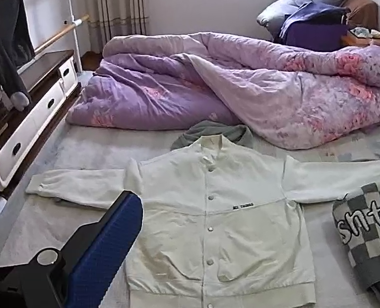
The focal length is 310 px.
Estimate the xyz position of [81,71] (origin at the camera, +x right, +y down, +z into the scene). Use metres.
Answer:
(-1.427, -0.985, 3.651)

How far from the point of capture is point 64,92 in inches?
119.79

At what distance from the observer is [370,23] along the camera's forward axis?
253.3 cm

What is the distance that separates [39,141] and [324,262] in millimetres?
2363

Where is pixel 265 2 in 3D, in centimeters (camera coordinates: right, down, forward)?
(95.9, -205.3, 367.9)

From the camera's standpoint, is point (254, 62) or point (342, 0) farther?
point (342, 0)

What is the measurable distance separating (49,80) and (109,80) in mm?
1557

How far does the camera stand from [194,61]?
5.025 feet

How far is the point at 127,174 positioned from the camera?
1135 mm

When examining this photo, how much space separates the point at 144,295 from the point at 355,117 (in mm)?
1057

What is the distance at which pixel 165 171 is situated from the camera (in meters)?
1.132

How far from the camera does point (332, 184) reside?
982mm

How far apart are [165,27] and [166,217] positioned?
3.656 m

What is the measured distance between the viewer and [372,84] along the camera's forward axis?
3.946 feet

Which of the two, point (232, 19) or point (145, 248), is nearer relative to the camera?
point (145, 248)

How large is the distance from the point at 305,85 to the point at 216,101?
40.4 centimetres

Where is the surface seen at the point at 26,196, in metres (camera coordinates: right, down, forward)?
(-0.683, 0.190, 1.126)

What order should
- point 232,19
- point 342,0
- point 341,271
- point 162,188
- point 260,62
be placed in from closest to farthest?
point 341,271 < point 162,188 < point 260,62 < point 342,0 < point 232,19

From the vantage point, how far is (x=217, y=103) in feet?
4.482

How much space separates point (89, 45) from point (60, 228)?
12.965ft

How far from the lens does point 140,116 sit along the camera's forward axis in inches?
53.75

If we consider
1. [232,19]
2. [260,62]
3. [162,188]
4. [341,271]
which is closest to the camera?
[341,271]

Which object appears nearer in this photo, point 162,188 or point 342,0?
point 162,188
